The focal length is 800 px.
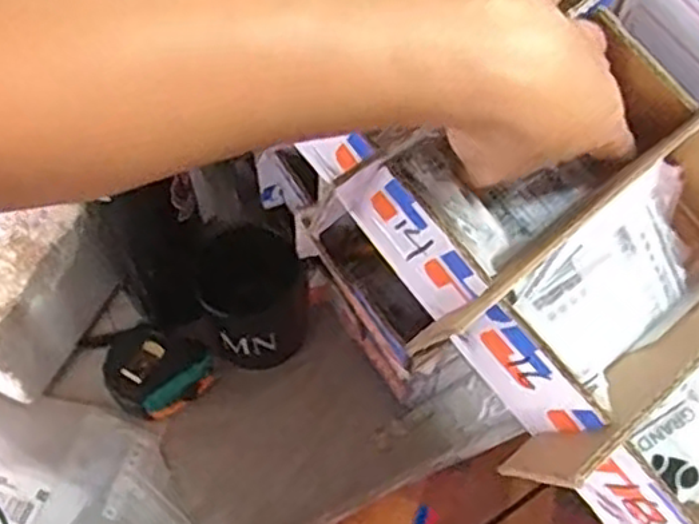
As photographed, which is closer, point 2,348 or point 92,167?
point 92,167

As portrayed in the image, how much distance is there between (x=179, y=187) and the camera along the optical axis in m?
0.55

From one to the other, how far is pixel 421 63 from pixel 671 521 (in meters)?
0.23

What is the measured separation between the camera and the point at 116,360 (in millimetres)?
636

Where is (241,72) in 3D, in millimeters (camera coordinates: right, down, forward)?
(-35, -61, 259)

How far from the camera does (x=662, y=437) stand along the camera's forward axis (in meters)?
0.41

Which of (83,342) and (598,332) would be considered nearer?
(598,332)

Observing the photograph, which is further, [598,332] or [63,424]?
[63,424]

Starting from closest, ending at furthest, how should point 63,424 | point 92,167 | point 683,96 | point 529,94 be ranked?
point 92,167
point 529,94
point 683,96
point 63,424

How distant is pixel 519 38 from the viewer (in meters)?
0.29

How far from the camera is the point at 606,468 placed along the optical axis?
374 millimetres

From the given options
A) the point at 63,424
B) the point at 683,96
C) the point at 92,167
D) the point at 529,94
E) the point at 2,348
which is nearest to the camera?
the point at 92,167

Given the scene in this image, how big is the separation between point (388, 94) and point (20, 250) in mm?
411

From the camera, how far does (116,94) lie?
0.24 m

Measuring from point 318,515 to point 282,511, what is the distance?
0.093 feet

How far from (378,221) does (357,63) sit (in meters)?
0.14

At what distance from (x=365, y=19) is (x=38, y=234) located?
410 millimetres

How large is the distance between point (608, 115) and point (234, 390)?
413 millimetres

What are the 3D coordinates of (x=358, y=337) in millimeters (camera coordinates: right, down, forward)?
(7, 61, 644)

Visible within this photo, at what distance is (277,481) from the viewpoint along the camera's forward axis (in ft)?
2.05

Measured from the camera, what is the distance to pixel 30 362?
2.033 feet

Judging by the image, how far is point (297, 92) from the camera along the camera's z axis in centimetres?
26.9

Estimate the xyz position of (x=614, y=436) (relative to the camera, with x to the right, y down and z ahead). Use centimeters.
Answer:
(11.1, 7.3, 34.2)
